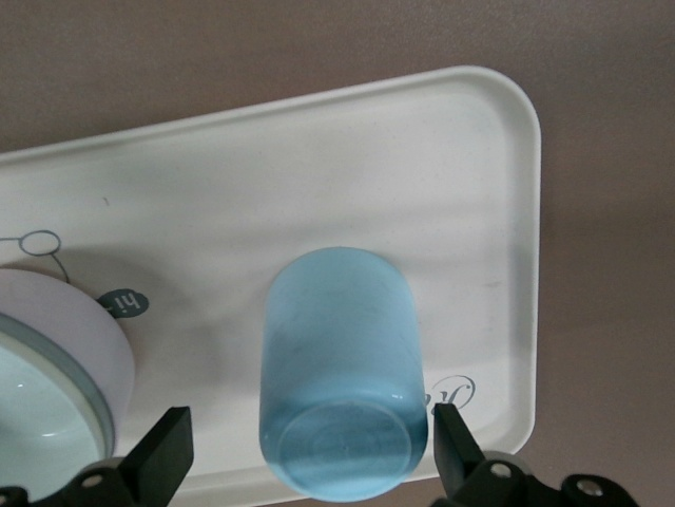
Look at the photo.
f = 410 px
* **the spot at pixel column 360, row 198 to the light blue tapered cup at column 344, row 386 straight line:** 89 millimeters
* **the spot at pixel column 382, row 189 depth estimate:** 182 millimeters
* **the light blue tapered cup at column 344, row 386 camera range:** 123 millimeters
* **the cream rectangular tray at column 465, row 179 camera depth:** 181 millimeters
